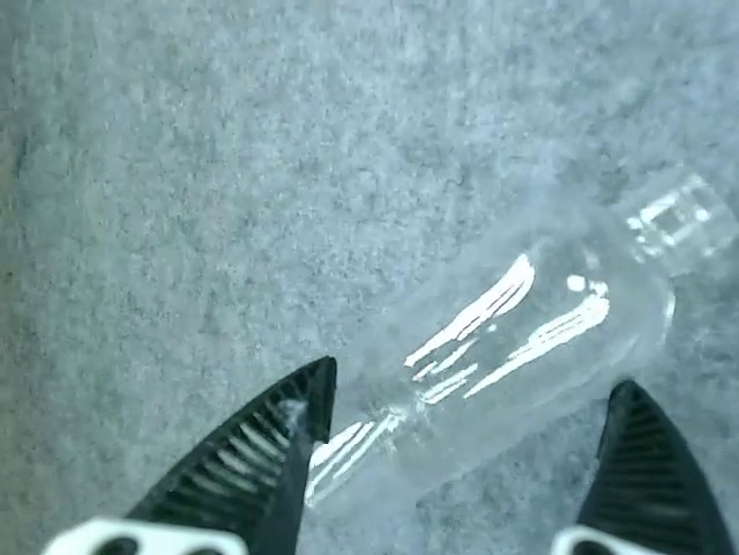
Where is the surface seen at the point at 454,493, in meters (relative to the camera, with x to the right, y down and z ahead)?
(0.021, 0.062, 0.151)

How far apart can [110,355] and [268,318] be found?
93 millimetres

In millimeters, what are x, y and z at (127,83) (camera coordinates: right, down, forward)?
(-98, -75, 201)

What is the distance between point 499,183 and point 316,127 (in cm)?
6.1

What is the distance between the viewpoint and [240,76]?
173mm

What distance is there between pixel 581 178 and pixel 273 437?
91mm

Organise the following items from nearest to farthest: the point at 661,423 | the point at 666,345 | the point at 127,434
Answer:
the point at 661,423 → the point at 666,345 → the point at 127,434

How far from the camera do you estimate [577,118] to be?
0.124 meters

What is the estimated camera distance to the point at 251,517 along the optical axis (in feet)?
0.266

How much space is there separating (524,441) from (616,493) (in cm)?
5.6

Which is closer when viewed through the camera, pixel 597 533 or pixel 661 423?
pixel 597 533

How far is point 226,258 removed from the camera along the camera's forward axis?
185 mm

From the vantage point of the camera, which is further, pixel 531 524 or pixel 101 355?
pixel 101 355

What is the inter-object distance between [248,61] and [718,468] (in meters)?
0.174

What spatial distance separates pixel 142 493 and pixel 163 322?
79 millimetres

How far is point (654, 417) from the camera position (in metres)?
0.101

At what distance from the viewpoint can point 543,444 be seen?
5.38 inches

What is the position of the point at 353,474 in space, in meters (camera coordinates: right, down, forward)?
(-0.009, 0.063, 0.167)

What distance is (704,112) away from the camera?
0.112 metres

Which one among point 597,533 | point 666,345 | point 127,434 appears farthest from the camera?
point 127,434

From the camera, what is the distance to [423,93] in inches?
5.62

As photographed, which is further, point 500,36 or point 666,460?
point 500,36

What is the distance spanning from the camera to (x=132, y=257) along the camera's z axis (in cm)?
21.0
